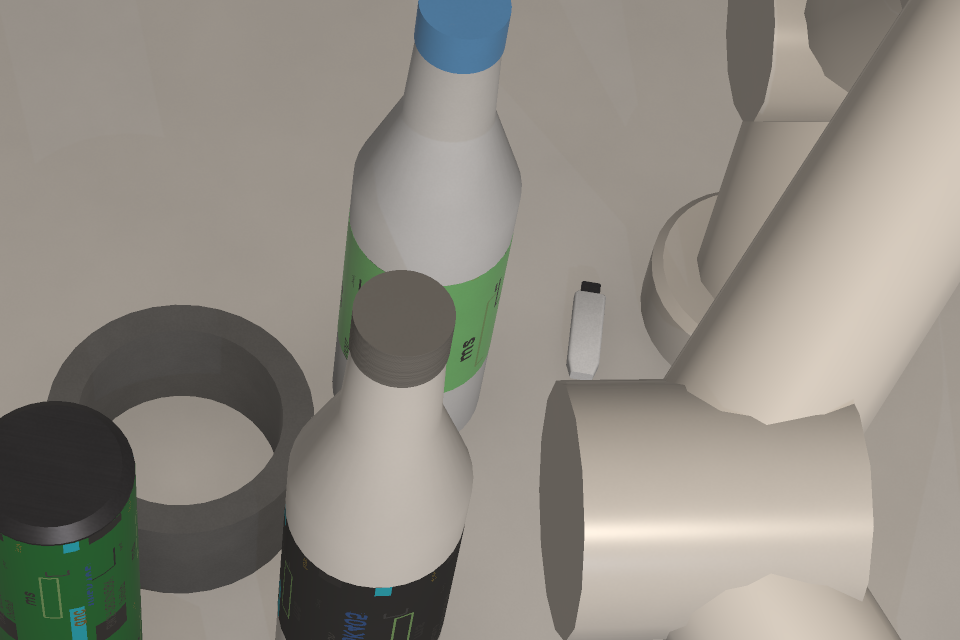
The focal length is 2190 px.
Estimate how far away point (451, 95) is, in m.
0.715
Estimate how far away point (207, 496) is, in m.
0.853
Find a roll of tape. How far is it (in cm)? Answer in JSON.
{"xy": [218, 374], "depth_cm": 85.9}
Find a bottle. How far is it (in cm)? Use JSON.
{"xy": [440, 187], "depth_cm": 74.5}
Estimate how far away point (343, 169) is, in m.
0.948
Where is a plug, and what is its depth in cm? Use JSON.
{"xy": [586, 331], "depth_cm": 90.6}
